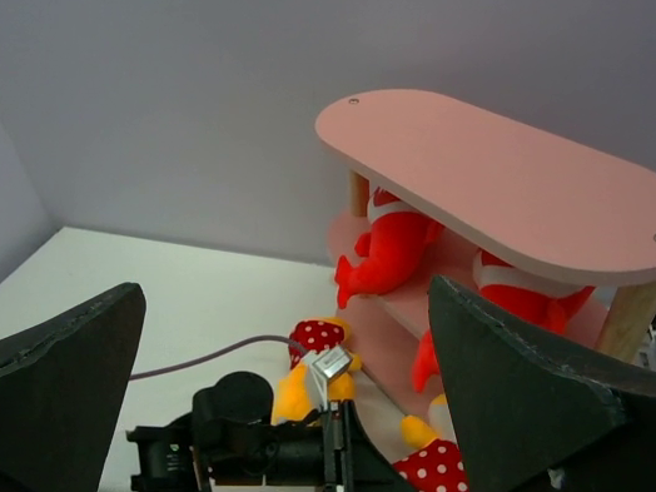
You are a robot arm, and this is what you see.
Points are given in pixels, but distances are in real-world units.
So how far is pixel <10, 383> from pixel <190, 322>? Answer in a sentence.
The distance separating pixel <10, 383> and pixel <190, 322> is roughly 77.0 cm.

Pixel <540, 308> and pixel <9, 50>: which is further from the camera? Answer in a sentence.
Comparing how far pixel <540, 308> and pixel <9, 50> are from the camera, the farther is pixel <9, 50>.

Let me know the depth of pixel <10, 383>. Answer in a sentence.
Pixel <10, 383> is at a depth of 8.0 cm.

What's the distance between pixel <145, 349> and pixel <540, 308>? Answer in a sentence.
As the crow flies, pixel <145, 349> to pixel <540, 308> is 59.3 cm.

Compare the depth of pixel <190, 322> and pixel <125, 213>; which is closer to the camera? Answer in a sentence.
Comparing how far pixel <190, 322> and pixel <125, 213> are from the camera, the nearer is pixel <190, 322>.

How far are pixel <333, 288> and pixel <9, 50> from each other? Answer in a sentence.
The real-world distance between pixel <333, 288> and pixel <9, 50> is approximately 70.1 cm.

